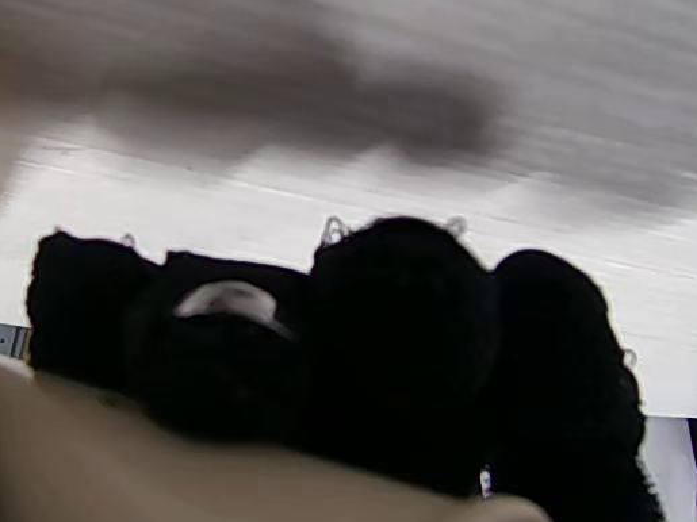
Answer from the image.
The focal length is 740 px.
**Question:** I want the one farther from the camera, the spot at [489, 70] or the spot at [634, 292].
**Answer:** The spot at [634, 292].

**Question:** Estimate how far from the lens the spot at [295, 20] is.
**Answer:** Roughly 7.6 centimetres.

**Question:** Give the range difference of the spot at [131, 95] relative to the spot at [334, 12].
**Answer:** Roughly 2.3 centimetres.

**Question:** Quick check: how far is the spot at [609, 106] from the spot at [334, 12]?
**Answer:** Roughly 3.5 centimetres.

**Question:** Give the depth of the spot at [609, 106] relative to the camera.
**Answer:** Roughly 8.8 centimetres.

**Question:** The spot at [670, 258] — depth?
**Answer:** Roughly 14.6 centimetres.

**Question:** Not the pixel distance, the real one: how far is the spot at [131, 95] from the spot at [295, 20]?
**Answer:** Roughly 3.2 centimetres.

